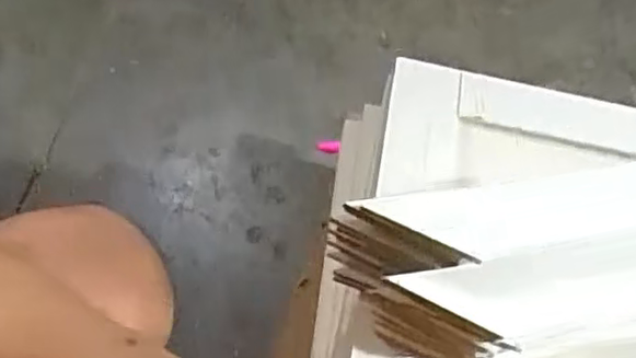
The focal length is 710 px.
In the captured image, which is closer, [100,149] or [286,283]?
[286,283]

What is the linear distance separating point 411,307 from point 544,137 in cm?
18.9

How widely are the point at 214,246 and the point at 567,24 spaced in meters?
0.671

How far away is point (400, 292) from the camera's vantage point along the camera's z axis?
1.149ft

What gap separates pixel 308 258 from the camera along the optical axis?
2.513 ft

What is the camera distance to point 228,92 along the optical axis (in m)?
0.876

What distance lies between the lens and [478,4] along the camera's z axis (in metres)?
1.093

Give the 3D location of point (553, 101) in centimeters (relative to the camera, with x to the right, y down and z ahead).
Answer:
(15.7, -5.3, 48.6)

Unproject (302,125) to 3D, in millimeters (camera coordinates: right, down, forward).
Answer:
(-21, -68, 893)

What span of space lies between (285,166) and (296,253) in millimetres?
96

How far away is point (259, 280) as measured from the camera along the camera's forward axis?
77.0cm

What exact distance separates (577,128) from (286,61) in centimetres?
47.7

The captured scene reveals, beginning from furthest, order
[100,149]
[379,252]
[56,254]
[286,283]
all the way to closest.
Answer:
[100,149], [286,283], [379,252], [56,254]

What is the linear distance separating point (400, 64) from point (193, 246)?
0.382 metres

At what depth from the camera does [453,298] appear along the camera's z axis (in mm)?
348

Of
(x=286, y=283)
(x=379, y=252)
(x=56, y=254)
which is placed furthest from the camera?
(x=286, y=283)

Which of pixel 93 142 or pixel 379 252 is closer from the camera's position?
pixel 379 252

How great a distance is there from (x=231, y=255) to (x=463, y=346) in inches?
17.34

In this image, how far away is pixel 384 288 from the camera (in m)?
0.352

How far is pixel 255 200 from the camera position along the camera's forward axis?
779 mm

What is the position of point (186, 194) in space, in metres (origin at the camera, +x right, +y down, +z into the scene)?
(-0.148, 0.017, 0.784)

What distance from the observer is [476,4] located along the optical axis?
109.0cm
